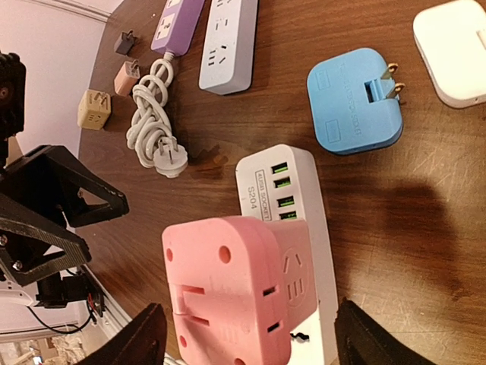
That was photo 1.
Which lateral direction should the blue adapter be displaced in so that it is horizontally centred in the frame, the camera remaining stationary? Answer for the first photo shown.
Left
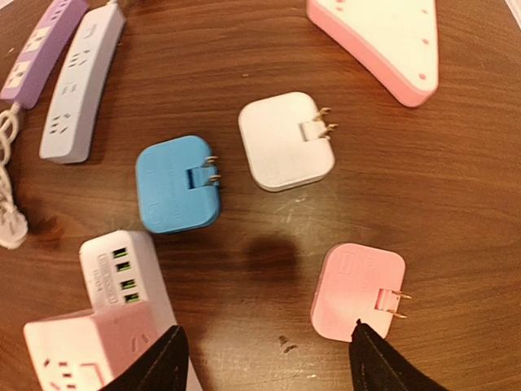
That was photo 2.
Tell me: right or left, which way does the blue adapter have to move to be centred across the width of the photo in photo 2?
Right
